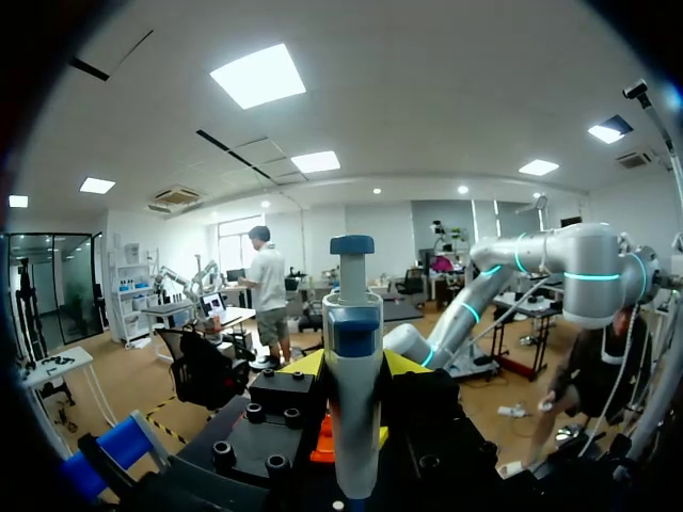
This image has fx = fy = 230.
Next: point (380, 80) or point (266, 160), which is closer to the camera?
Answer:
point (380, 80)
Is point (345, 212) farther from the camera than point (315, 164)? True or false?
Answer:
true
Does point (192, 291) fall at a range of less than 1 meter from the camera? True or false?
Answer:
false
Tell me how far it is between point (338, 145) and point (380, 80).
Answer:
1.24 meters
